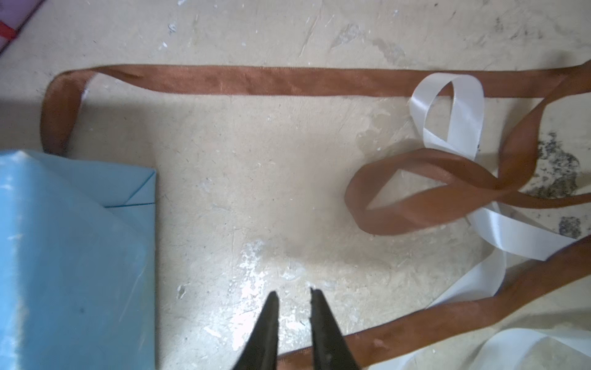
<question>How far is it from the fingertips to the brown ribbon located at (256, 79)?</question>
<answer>around 14.7 centimetres</answer>
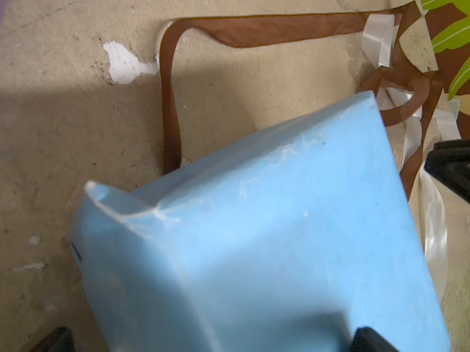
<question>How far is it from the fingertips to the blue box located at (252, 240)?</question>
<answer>around 4.1 centimetres</answer>
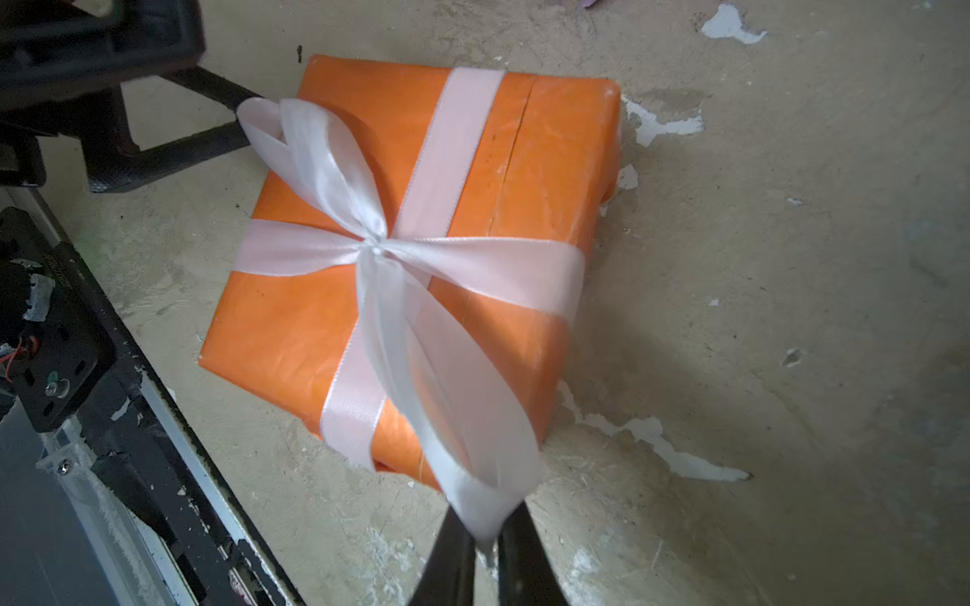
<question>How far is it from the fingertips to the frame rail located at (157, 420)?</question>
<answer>around 26.2 centimetres</answer>
